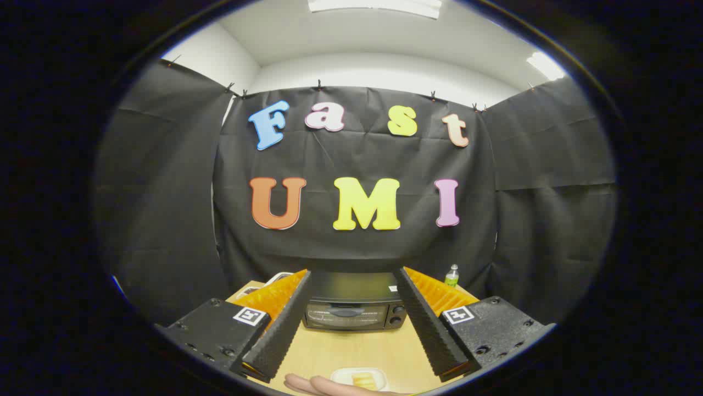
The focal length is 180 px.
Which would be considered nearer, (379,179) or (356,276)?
(356,276)

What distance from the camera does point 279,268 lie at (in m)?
0.81

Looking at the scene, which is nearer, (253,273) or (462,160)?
(253,273)

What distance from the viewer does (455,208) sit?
0.91 metres

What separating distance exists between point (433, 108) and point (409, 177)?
2.205 ft

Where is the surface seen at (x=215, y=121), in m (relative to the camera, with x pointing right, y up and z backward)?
(-0.842, 0.575, -0.710)

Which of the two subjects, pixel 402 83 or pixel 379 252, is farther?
pixel 402 83

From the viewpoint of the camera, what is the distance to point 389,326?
1.506ft

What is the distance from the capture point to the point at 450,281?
0.60 metres

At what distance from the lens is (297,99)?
0.95 metres

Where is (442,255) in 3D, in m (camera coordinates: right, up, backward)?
(0.488, -0.323, -0.894)

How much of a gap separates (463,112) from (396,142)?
706 mm

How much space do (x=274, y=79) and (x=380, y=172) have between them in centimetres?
127.1

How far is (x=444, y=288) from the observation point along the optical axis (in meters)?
0.10

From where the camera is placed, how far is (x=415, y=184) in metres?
0.94

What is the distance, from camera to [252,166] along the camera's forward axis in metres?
0.88

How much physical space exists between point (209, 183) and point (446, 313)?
110.4 centimetres

